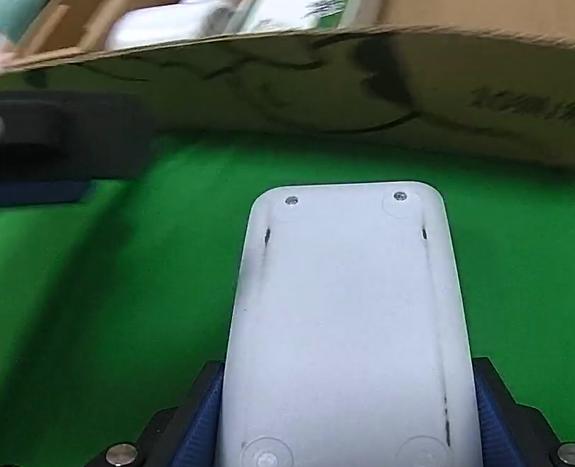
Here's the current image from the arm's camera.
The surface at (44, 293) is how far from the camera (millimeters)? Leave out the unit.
196

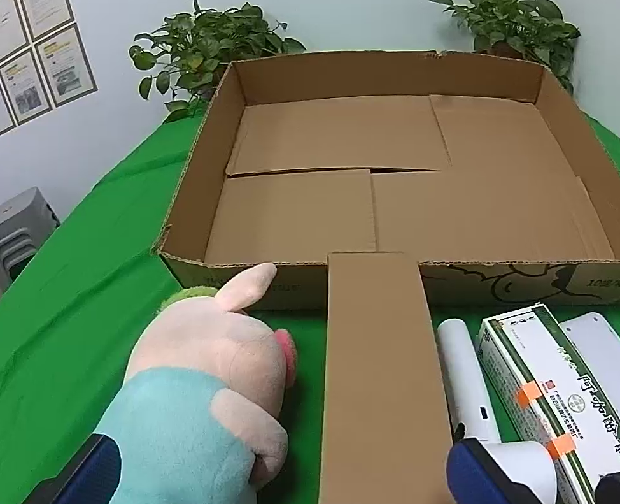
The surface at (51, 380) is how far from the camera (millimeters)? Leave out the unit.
290

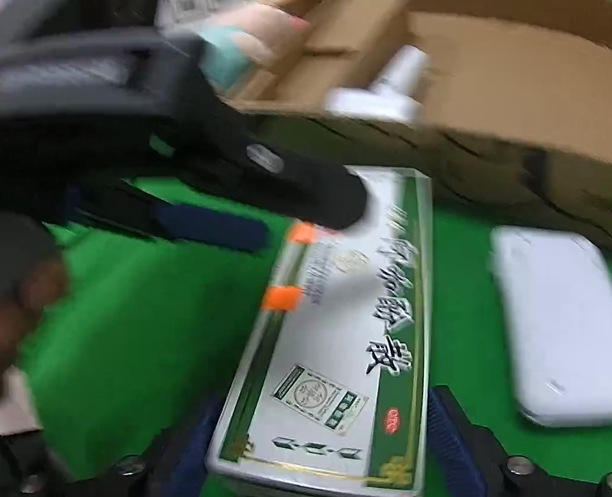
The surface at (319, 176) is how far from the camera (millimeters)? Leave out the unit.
110

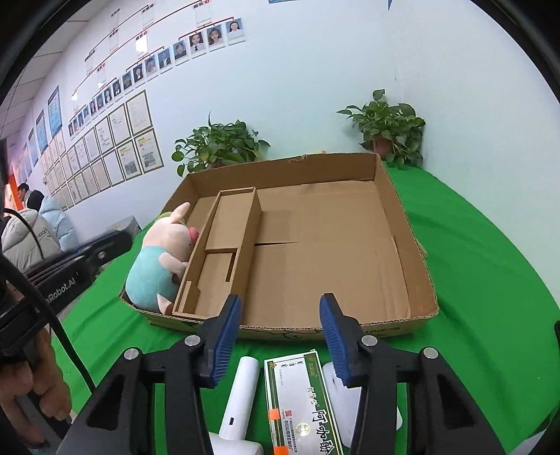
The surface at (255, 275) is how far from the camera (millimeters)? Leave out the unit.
339

